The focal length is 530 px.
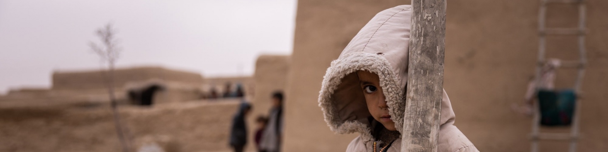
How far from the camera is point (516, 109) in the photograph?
3.94 metres

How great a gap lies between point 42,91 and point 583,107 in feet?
61.3

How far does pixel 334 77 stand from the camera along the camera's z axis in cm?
139

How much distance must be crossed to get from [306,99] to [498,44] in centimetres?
159

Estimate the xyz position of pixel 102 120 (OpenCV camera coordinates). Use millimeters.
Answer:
(-4777, 1045, 12570)

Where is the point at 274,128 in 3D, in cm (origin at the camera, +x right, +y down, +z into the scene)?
(-32, 56, 564)

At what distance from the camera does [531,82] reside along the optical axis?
3.89m

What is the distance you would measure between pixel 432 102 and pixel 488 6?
2.98 m

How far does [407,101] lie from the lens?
49.4 inches

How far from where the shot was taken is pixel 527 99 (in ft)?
12.7

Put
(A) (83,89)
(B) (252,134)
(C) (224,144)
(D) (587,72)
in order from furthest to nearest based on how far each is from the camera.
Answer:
(A) (83,89) → (C) (224,144) → (B) (252,134) → (D) (587,72)

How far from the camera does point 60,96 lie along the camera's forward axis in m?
13.4

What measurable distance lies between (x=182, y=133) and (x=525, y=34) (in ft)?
29.3

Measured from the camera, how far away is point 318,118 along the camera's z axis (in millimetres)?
4414

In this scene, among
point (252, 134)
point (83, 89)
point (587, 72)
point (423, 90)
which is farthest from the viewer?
point (83, 89)

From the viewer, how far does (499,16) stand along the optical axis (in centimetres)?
394

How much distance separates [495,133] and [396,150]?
287 cm

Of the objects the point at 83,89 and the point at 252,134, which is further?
the point at 83,89

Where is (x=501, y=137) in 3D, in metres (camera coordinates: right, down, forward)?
(1.48, 0.46, 3.96)

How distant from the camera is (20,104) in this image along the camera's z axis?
12.4 meters

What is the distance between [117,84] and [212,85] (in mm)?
3381

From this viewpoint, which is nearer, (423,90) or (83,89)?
(423,90)
